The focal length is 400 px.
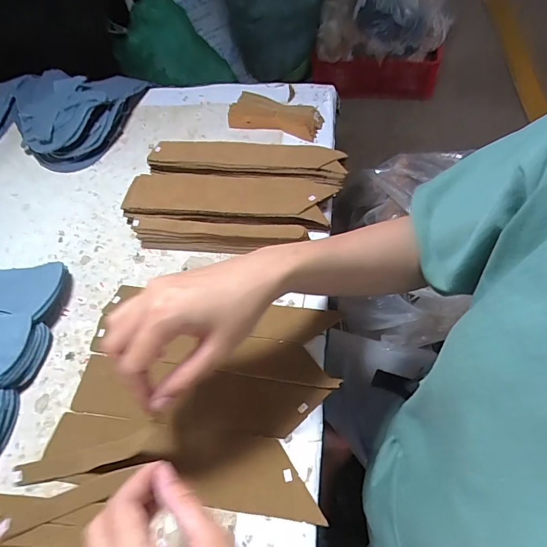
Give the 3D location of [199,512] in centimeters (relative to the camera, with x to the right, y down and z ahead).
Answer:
(-4.2, 13.4, 22.3)

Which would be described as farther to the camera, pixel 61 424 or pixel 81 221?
pixel 81 221

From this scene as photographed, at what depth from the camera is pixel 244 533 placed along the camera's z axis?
298mm

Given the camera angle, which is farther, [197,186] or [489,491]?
[197,186]

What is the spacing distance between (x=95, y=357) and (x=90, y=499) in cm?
12.7

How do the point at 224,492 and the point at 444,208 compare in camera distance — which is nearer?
the point at 224,492

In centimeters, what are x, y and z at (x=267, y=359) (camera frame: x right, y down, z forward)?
(-0.6, 7.9, 37.0)

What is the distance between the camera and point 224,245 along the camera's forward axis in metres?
0.439

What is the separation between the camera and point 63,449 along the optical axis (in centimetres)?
34.1

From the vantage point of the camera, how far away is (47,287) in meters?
0.407

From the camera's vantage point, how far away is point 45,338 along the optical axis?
0.396 meters

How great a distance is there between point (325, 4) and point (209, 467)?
2.126 m

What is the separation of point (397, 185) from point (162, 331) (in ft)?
1.950

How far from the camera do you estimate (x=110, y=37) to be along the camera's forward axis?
169.5cm

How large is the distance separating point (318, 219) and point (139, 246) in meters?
0.208

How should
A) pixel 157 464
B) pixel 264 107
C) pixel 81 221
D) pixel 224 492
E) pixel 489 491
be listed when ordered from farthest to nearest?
pixel 264 107 > pixel 81 221 > pixel 224 492 > pixel 157 464 > pixel 489 491

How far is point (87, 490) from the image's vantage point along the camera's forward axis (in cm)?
31.6

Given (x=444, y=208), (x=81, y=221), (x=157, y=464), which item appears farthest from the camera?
(x=81, y=221)

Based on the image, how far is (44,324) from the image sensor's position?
40.0cm

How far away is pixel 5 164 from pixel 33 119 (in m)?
0.083

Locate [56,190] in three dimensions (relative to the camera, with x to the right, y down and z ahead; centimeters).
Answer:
(-29.1, -11.1, 53.5)

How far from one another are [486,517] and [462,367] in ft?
0.242

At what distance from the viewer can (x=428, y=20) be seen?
5.601 feet
